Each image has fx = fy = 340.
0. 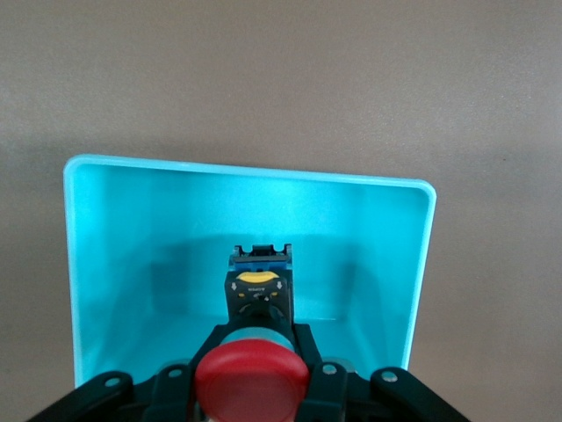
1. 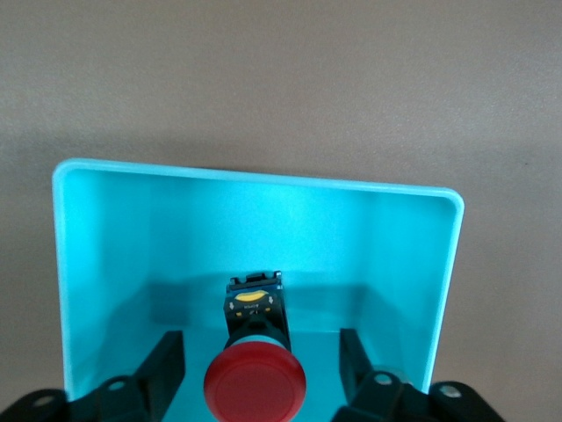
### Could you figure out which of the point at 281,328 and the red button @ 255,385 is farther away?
the point at 281,328

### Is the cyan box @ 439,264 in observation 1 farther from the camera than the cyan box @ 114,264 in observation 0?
no

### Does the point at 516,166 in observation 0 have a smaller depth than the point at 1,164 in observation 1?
no

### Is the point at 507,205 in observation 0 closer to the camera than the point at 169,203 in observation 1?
no

